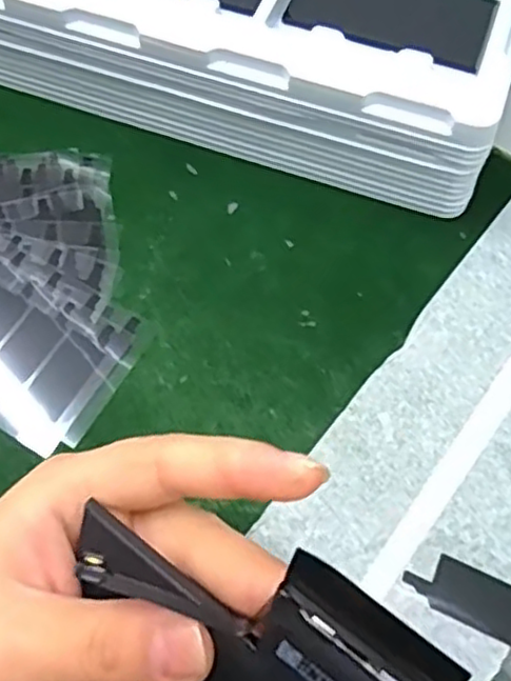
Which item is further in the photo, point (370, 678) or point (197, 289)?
point (197, 289)

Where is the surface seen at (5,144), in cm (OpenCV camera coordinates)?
(-12.6, -9.8, 34.1)

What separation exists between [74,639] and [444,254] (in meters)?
0.222

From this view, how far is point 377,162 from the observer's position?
1.010 feet

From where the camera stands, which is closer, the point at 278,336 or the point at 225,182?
the point at 278,336

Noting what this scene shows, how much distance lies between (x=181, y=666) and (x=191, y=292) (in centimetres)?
17.2

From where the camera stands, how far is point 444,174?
0.979 feet

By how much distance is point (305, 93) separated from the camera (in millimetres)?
285

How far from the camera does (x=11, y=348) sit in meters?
0.297

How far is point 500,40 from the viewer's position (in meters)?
0.290

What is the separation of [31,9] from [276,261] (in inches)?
6.32

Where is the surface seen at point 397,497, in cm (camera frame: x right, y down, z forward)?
(5.3, 5.8, 27.7)

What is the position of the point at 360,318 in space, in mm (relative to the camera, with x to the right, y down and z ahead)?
(45, -10, 306)

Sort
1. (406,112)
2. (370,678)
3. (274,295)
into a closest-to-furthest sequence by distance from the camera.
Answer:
(370,678), (406,112), (274,295)

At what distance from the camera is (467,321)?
0.306 metres

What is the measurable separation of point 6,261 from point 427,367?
0.619 feet

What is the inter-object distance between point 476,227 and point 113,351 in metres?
0.173

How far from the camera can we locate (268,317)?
0.305 meters

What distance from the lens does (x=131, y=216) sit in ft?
1.066

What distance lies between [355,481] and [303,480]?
0.386 feet

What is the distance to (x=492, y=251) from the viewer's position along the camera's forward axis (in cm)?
32.0

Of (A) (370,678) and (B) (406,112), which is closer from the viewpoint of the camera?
(A) (370,678)

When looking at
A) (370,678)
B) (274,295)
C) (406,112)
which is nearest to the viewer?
(370,678)
